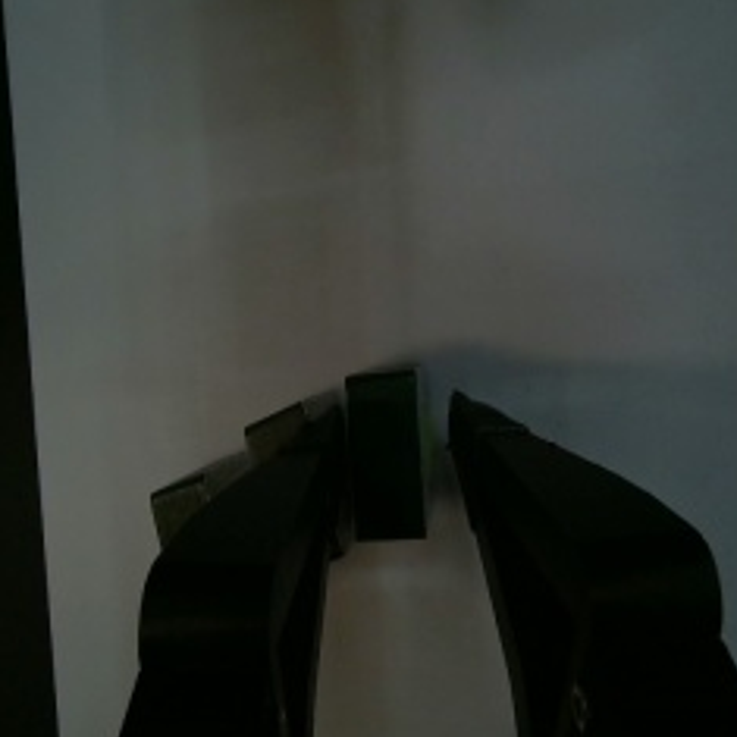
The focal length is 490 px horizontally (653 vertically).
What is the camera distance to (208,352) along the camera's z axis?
0.596ft

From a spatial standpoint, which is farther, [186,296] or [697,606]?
[186,296]

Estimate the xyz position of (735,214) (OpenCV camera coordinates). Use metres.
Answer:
(0.113, -0.035, 0.148)

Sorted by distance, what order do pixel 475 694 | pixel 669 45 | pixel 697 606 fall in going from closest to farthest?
pixel 697 606, pixel 669 45, pixel 475 694

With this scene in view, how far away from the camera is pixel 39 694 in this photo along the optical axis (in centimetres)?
20.2

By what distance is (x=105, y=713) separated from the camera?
0.648 feet

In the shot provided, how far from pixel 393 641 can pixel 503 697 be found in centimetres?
4.0

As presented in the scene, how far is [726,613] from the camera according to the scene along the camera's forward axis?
0.153 meters

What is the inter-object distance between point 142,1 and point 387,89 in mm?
97

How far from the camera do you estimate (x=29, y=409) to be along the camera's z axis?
0.647 ft

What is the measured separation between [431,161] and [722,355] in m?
0.103

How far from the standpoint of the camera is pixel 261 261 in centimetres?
17.7

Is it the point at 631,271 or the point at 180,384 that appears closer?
the point at 631,271

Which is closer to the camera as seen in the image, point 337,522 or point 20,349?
point 337,522

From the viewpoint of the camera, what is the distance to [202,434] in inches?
7.21

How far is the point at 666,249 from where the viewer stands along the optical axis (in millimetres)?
152

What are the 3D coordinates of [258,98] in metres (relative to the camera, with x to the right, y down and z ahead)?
(-0.039, -0.072, 0.174)

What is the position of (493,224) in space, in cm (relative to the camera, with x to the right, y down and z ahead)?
(4.1, -3.6, 16.1)

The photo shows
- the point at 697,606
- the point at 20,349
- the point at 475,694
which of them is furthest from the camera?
the point at 20,349

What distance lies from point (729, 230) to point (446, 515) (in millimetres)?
111

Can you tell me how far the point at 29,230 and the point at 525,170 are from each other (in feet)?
0.620

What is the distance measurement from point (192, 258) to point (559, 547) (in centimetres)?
15.0

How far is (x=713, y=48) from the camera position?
14.7 cm
